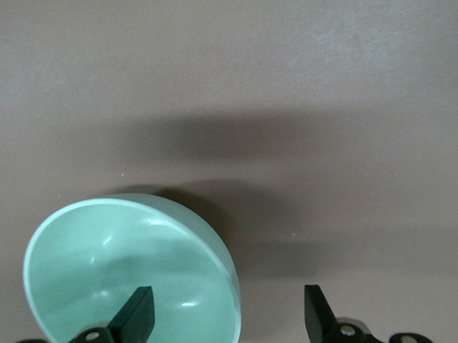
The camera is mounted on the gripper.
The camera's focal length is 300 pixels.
1. What distance separates the green bowl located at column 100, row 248 from the camera? Answer in cm. No need to be exact.
~21 centimeters
2. The green bowl — how much sideways and how much up or down to line up? Answer in cm. No need to be exact.
left 10 centimeters, up 1 centimeter
